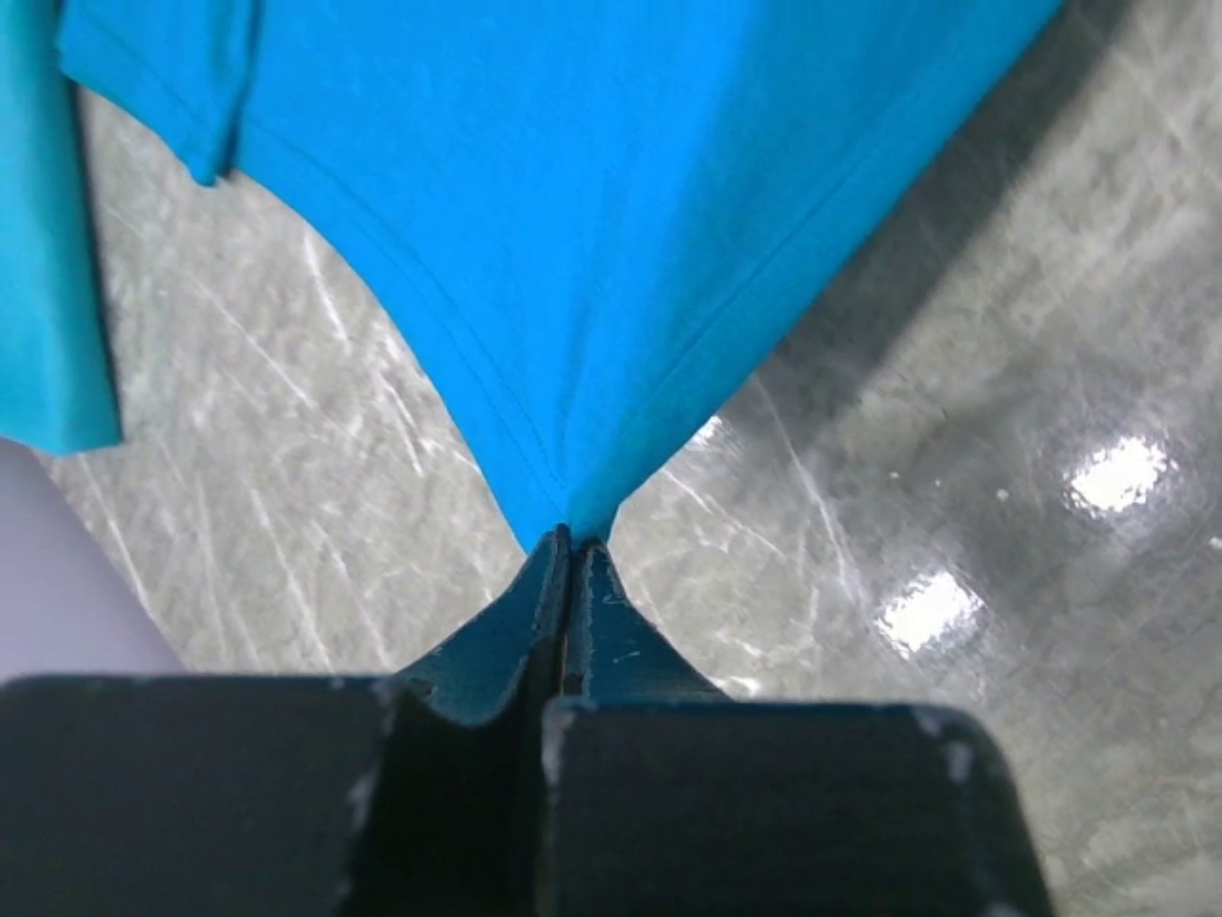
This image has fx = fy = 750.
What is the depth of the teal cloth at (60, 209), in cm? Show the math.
Physical size ≈ 16.9 cm
Endpoints: (60, 73), (60, 453)
Size in the image = 453 - 73 = 380 px
Distance = focal length * physical size / size in the image = 750 * 16.9 / 380 = 33.4 cm
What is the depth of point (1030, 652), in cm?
19.1
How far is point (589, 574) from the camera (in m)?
0.120
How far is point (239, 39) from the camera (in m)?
0.268
